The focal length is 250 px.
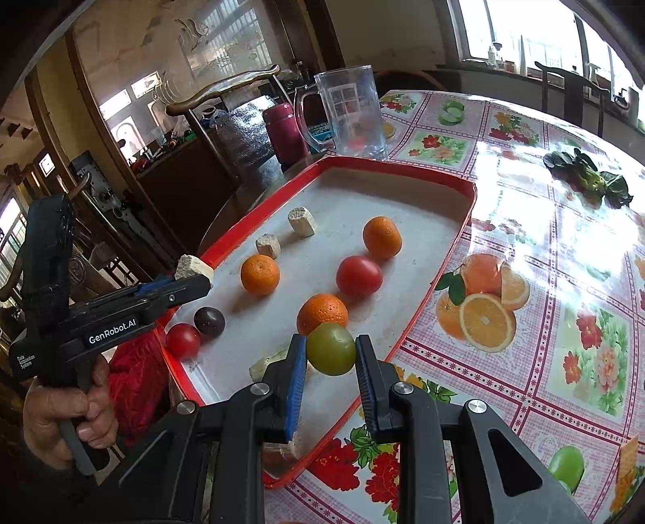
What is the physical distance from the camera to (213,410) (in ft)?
0.22

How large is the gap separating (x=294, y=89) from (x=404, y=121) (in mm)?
1150

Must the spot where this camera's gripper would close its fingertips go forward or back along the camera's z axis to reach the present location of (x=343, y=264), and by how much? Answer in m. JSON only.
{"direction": "forward", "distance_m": 0.056}

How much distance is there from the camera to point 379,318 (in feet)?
0.58

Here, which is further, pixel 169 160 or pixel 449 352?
pixel 169 160

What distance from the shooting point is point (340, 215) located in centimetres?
26.7

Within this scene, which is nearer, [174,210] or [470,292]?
[470,292]

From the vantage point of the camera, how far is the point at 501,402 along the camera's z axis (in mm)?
113

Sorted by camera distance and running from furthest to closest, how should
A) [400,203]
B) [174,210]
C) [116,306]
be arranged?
[174,210] > [400,203] > [116,306]

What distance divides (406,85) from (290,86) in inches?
30.89

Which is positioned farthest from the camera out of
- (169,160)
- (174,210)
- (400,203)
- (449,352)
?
(174,210)

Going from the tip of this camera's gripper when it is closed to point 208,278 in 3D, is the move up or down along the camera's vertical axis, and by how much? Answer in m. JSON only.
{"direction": "up", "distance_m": 0.035}

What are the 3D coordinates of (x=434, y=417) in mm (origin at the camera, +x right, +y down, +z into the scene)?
(31, 41, 59)

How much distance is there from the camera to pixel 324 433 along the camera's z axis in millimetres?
132

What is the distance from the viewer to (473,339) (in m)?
0.15

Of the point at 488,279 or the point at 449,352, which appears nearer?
the point at 449,352

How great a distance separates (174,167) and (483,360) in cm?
121.7

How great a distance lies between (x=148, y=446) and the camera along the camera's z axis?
0.136 feet

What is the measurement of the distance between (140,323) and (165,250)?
1175mm

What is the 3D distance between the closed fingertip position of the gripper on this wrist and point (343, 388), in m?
0.04

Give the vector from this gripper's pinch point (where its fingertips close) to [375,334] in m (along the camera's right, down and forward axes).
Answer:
(0.032, 0.004, 0.040)

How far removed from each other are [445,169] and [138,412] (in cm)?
73.2

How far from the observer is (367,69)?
236mm

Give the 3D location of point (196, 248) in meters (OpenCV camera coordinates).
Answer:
(-0.699, -0.150, 1.168)

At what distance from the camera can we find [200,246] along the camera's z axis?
380 millimetres

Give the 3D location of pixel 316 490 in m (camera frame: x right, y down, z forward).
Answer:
(-0.008, 0.129, 0.109)

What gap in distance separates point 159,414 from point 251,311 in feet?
1.49
